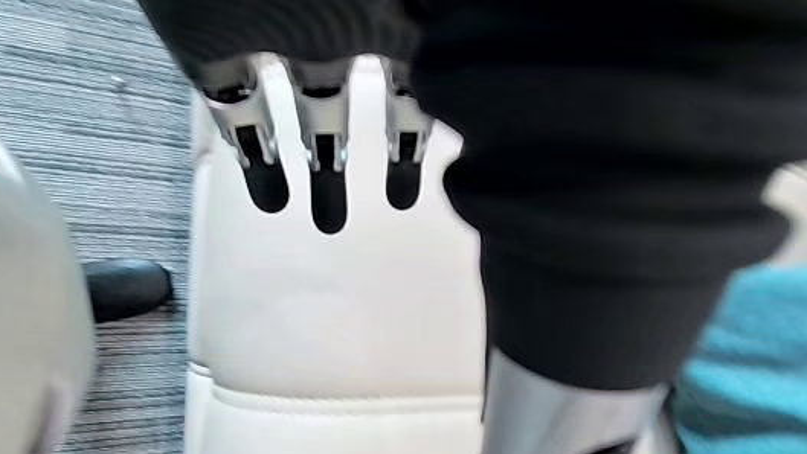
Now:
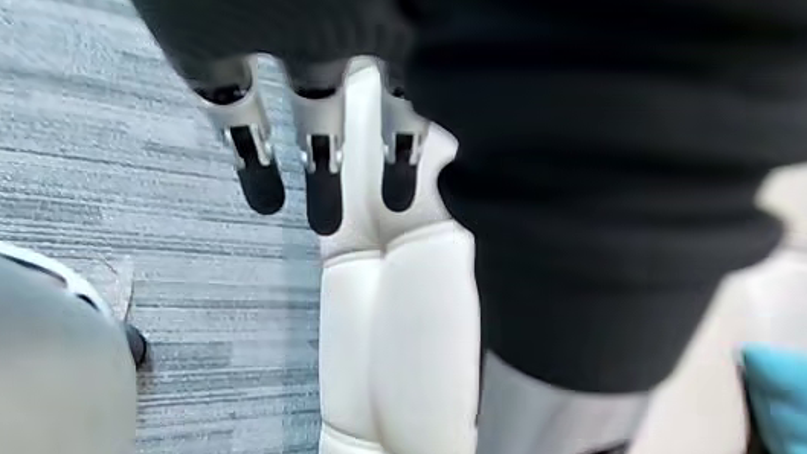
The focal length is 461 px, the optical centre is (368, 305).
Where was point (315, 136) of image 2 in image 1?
on the gripper
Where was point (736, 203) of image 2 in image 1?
on the gripper
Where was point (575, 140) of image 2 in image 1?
on the gripper
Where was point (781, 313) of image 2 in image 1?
hidden
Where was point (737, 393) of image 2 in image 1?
hidden
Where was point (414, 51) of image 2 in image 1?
on the gripper
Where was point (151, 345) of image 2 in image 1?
hidden
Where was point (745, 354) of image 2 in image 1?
hidden
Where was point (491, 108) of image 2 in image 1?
on the gripper
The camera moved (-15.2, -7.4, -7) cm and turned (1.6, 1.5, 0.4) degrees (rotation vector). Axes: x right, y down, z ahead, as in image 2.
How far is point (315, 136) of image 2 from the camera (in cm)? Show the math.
Same point in image 1: it moves with the camera, so can't triangulate
Depth by eye ≈ 15.4 cm
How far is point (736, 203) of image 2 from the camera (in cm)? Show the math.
Same point in image 1: it moves with the camera, so can't triangulate
Depth by eye ≈ 5.1 cm
